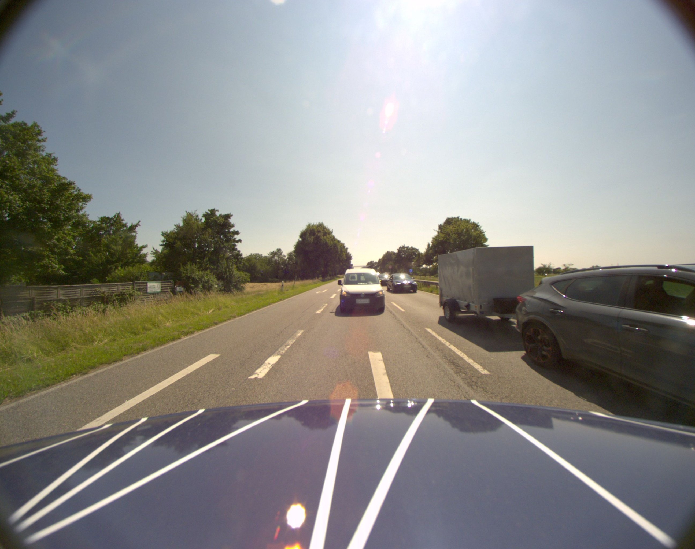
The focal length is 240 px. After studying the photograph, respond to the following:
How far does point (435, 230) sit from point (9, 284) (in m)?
45.8

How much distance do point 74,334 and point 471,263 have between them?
10.2 m

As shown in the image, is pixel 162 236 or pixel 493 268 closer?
pixel 493 268

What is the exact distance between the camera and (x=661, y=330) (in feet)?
7.34

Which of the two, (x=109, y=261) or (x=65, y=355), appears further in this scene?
(x=109, y=261)

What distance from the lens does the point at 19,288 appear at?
1095 centimetres

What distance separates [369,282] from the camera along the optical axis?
1144 cm

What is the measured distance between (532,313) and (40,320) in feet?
61.2

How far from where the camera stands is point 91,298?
13466 mm

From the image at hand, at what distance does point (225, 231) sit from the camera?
1194 inches

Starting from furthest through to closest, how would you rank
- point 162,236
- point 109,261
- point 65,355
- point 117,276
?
point 162,236 > point 109,261 > point 117,276 > point 65,355

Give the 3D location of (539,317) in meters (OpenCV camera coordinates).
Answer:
(2.87, 0.61, 3.68)

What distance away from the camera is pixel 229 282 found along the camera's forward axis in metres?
26.9

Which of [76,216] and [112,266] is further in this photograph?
[112,266]

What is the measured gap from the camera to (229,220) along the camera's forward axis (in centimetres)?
3072

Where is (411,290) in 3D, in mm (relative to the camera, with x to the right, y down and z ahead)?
(4621, 1015, 17943)

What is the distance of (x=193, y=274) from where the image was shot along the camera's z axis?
68.4 ft

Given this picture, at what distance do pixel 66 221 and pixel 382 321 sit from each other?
12.7m

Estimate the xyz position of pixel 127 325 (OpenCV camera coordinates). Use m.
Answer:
(-6.92, 1.52, 7.63)

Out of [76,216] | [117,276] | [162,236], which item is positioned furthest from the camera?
[162,236]

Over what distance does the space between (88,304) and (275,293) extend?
11103mm

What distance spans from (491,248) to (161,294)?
169ft

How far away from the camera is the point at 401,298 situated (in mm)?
15106
